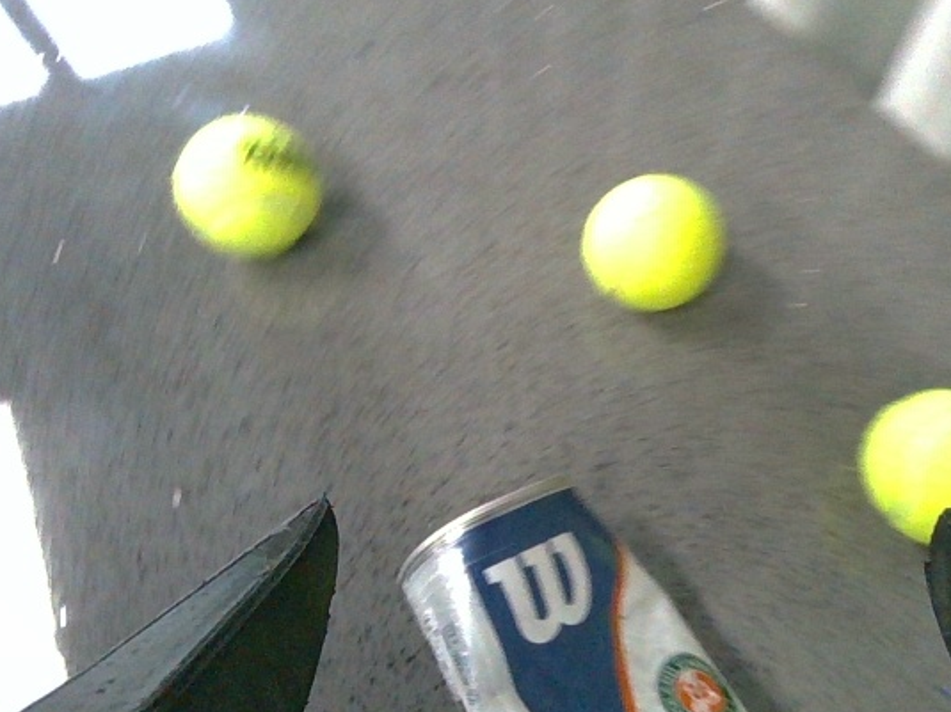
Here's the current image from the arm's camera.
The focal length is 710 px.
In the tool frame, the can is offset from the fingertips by 0 cm left, 12 cm down and 7 cm forward.
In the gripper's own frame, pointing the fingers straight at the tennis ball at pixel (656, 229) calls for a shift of 3 cm right and 4 cm down.
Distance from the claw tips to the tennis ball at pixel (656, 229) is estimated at 25 cm.
